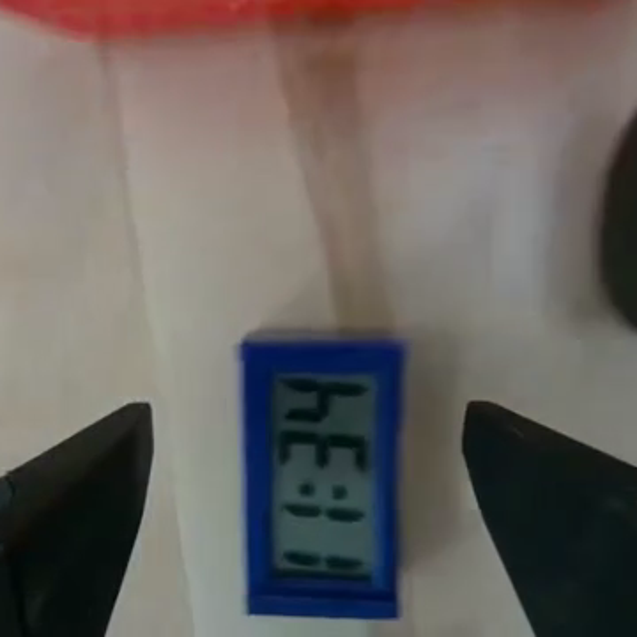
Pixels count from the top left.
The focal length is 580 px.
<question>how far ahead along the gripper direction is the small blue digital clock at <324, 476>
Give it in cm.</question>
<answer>0.9 cm</answer>
